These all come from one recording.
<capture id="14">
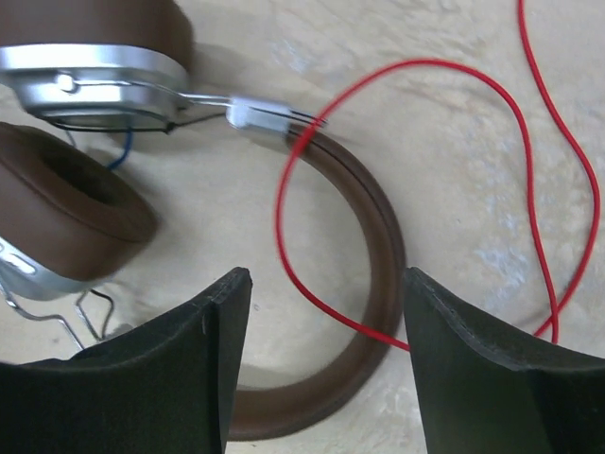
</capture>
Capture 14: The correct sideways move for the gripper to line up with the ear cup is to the left.
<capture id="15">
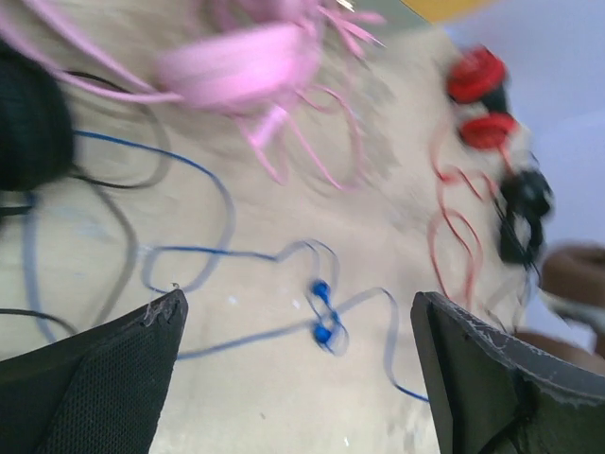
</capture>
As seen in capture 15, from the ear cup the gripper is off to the right.
